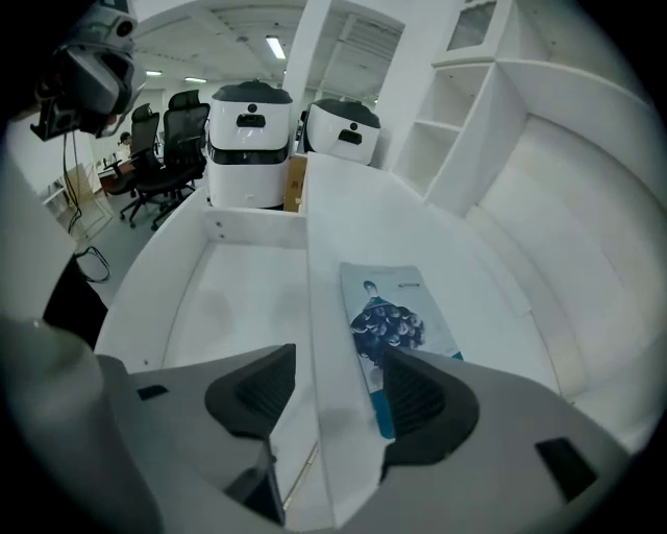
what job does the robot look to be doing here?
Possibly putting something into a drawer
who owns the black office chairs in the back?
Can't tell from the photo who owns the chairs.
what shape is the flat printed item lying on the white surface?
It's rectangular.
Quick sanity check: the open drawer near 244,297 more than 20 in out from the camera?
No.
